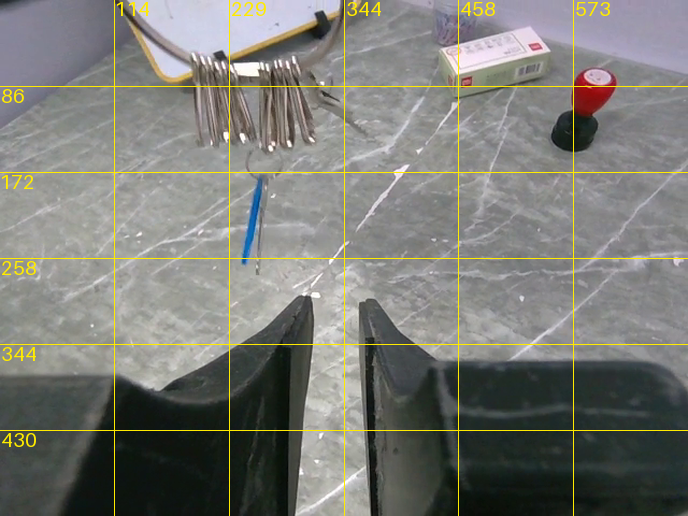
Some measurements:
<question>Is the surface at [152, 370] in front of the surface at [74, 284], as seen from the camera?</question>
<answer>yes</answer>
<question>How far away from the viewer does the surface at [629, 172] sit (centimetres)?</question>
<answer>41.7</answer>
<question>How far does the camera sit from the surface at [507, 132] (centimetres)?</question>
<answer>46.1</answer>
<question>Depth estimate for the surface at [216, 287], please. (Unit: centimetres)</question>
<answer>39.4</answer>
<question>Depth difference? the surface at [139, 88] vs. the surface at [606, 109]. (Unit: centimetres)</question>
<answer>11.0</answer>
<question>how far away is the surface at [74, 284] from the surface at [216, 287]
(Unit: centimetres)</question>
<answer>14.8</answer>
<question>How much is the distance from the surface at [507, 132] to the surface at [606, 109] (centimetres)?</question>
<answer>11.6</answer>
